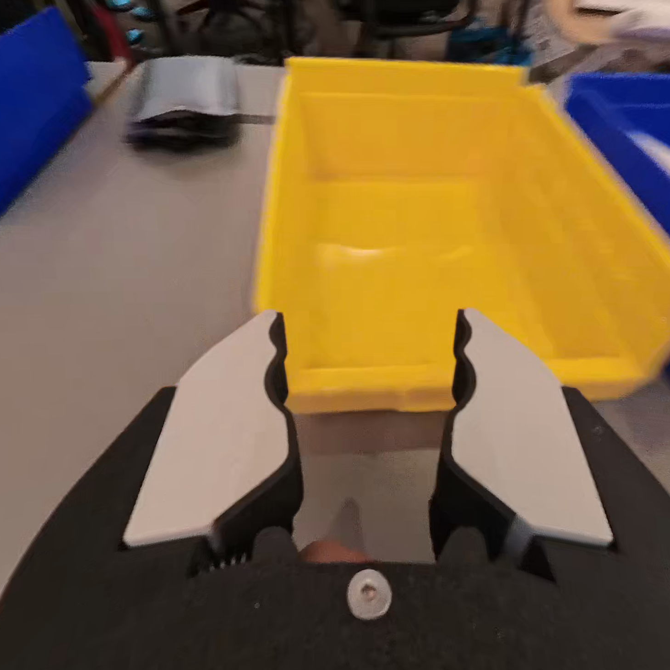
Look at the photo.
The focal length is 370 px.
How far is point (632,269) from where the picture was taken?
19.3 cm
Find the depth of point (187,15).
264.0 cm
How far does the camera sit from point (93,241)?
34.8 cm
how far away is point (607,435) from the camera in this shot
7.1 cm
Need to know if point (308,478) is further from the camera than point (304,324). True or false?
False
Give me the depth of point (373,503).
20.7 cm
